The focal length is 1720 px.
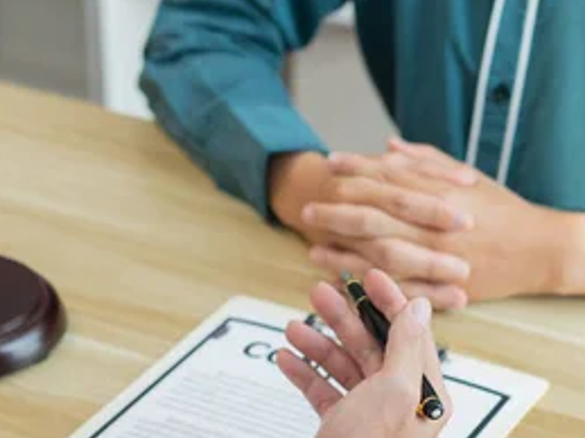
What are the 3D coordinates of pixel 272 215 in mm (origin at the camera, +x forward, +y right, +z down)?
(1682, -20, -3)

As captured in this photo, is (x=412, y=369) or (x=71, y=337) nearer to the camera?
(x=412, y=369)

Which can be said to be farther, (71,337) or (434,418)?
(71,337)

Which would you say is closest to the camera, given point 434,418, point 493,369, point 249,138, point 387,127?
point 434,418

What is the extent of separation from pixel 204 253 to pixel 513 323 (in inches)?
12.0

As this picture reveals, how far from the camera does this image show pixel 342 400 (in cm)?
117

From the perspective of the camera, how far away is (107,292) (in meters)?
1.55

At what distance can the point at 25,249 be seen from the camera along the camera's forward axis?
1.62m

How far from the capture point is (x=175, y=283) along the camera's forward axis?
61.5 inches

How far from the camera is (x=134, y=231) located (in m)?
1.66

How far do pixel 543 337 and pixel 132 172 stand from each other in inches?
19.8

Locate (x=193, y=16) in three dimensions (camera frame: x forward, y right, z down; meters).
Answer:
(1.93, -0.11, -0.23)

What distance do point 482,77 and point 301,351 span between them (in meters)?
0.69

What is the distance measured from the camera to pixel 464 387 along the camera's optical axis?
4.58 ft

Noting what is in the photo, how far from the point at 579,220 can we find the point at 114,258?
0.43 meters

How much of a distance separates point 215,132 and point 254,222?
120 mm

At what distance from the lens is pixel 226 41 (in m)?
1.91

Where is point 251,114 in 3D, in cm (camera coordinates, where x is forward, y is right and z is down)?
(178, -4, -11)

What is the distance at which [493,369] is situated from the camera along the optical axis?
1421 mm

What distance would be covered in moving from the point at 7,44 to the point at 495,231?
8.26 feet

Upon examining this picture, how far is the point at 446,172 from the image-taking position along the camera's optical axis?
162 cm

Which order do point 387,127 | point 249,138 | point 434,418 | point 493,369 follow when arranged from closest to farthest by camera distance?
point 434,418, point 493,369, point 249,138, point 387,127

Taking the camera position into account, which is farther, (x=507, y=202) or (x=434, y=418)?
(x=507, y=202)
